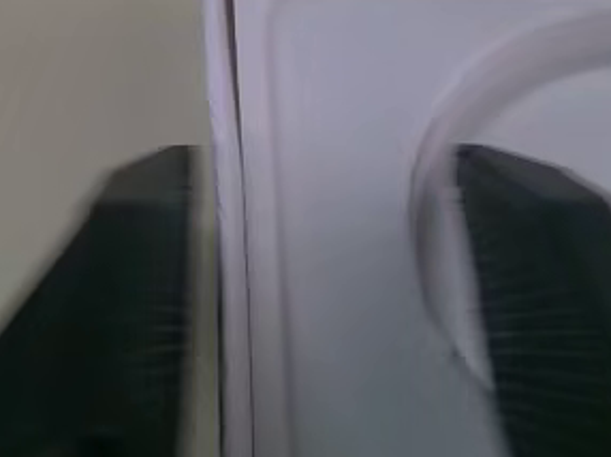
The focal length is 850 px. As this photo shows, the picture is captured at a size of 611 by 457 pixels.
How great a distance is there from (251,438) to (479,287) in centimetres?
2.9

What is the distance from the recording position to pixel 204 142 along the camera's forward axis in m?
0.105

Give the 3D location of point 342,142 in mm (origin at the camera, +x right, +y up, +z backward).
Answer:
(4, 11, -103)

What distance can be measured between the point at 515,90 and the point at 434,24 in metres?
0.014

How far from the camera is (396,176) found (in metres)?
0.102

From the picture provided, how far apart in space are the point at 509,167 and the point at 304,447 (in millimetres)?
36

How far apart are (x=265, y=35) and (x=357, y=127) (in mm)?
17

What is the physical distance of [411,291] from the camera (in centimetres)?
9.9

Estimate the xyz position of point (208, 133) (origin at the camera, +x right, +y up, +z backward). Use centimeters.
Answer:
(-1.2, 1.2, -10.5)

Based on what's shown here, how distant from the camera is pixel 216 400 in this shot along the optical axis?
0.094m

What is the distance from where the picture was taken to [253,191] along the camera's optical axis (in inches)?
3.94

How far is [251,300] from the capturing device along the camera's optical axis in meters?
0.097

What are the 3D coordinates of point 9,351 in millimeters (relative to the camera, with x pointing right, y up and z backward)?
(-24, -10, -68)

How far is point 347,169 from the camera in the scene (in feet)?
0.334

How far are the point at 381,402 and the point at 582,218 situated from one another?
31 millimetres

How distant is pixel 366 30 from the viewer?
0.351 feet

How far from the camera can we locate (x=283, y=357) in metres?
0.096
